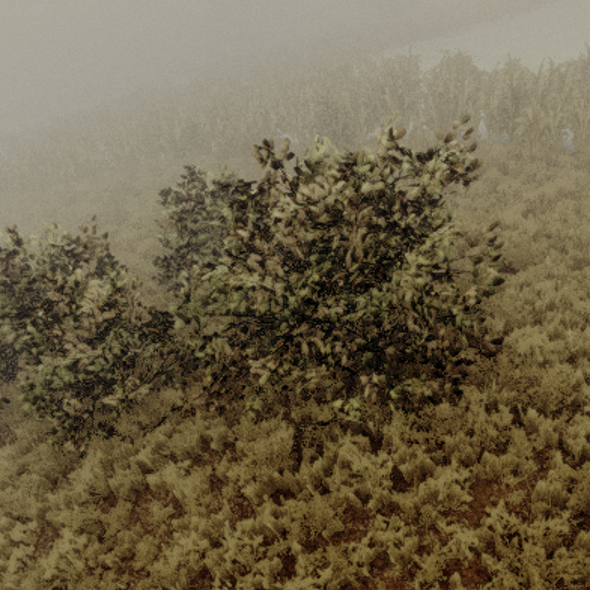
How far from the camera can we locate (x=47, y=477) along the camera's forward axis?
731cm

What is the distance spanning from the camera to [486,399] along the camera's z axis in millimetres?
6396

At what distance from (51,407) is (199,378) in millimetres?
2669

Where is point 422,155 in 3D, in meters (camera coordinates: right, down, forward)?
(1.67, -1.77, 6.52)

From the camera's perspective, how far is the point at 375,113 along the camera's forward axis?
69.8 ft

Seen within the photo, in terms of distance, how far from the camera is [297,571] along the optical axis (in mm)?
4729

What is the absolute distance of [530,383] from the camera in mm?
6206

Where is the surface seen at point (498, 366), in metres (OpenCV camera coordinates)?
(2.76, 0.97, 6.29)

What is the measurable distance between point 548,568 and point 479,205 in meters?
8.92

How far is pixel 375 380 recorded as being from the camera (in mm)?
6093

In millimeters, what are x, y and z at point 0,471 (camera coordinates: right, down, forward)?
(-4285, 2606, 6979)

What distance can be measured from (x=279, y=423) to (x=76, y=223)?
48.9 feet

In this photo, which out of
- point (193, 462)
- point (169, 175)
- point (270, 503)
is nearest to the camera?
point (270, 503)

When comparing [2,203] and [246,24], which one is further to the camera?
[246,24]

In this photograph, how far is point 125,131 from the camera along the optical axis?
89.8ft

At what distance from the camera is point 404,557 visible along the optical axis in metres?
4.68

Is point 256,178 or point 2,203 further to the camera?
point 2,203

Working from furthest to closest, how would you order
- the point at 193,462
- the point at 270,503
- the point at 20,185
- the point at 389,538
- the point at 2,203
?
the point at 20,185, the point at 2,203, the point at 193,462, the point at 270,503, the point at 389,538

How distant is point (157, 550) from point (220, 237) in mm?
5906

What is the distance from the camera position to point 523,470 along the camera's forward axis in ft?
17.5

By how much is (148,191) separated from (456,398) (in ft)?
50.7

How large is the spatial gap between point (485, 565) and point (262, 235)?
438cm

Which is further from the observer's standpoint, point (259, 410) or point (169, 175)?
point (169, 175)
